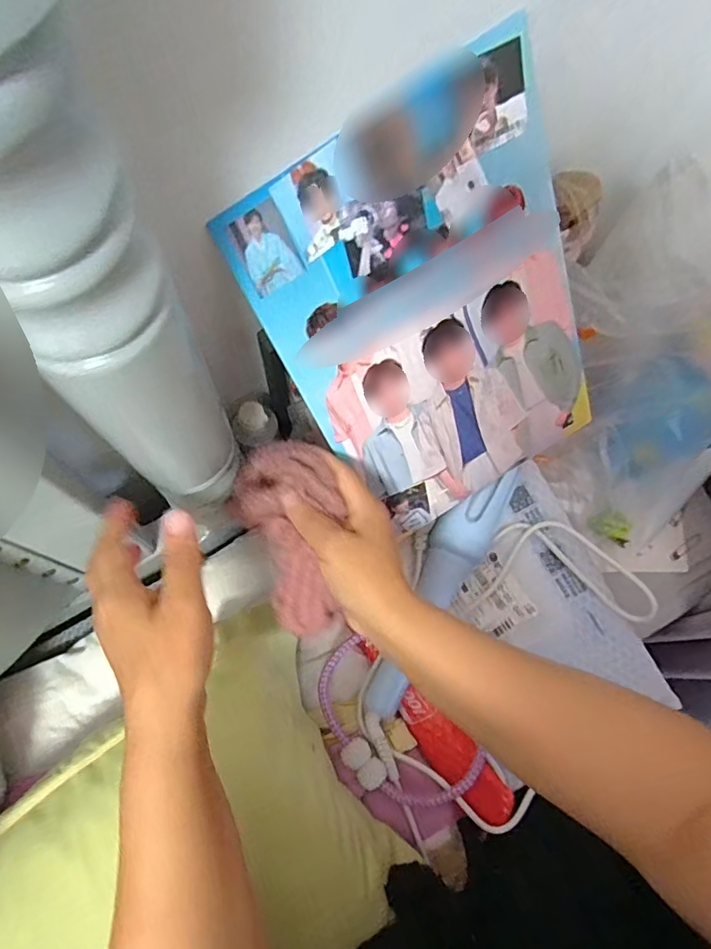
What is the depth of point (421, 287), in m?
0.375
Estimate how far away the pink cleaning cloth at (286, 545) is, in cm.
39.4
